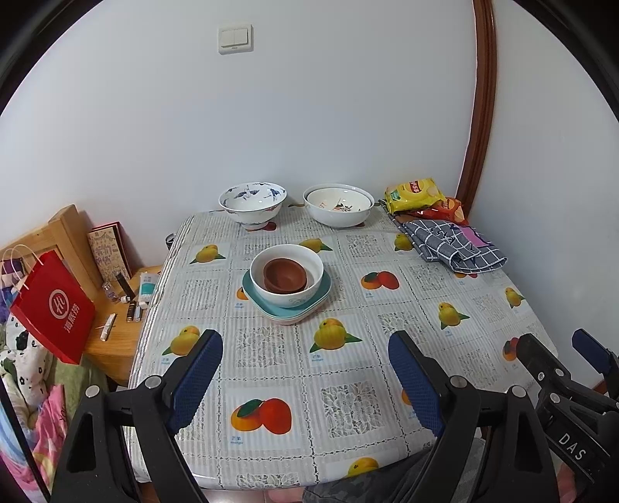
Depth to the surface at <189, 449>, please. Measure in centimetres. 22.2 cm
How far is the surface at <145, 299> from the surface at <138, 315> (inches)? 2.4 in
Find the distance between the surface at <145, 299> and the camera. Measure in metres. 0.586 m
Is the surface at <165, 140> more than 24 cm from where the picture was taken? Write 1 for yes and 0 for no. 1
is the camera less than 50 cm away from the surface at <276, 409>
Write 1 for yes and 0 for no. 1
